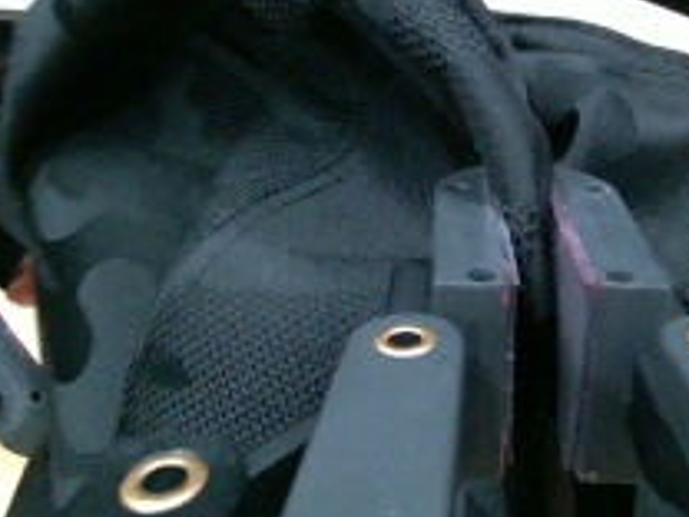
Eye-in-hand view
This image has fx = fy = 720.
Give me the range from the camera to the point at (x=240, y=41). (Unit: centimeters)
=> 12.9
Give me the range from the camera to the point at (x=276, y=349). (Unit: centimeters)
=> 9.3
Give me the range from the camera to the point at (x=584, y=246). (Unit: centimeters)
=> 7.9
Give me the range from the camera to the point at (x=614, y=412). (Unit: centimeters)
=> 7.6
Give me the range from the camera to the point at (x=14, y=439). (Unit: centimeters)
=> 21.1
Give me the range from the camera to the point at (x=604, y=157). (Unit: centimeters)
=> 10.8
